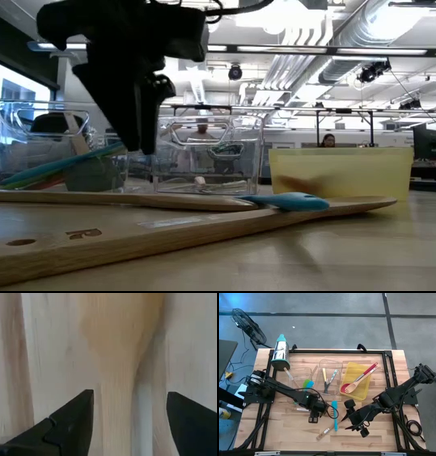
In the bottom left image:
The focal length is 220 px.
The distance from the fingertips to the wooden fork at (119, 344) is 1.7 inches.
